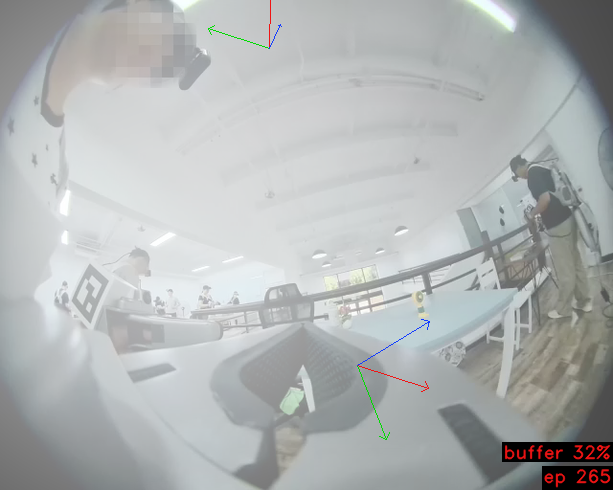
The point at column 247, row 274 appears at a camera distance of 5.81 m.
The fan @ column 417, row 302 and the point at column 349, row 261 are 6.34 m apart.
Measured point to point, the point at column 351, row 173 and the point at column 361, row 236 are 3.67 m apart.
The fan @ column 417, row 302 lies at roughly 0.67 m from the camera.
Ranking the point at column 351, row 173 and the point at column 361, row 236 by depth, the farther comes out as the point at column 361, row 236.
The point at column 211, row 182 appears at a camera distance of 2.52 m.
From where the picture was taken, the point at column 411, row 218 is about 5.15 m away.
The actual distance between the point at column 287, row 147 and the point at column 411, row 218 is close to 5.51 m.
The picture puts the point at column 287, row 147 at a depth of 2.39 m.
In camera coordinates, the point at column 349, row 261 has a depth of 6.83 m.
